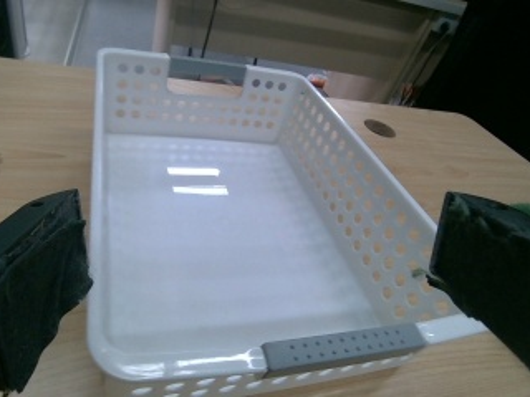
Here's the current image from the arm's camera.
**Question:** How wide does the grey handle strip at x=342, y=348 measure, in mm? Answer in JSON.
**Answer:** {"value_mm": 14}

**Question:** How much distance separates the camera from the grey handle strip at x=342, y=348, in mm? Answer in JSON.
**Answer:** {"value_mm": 167}

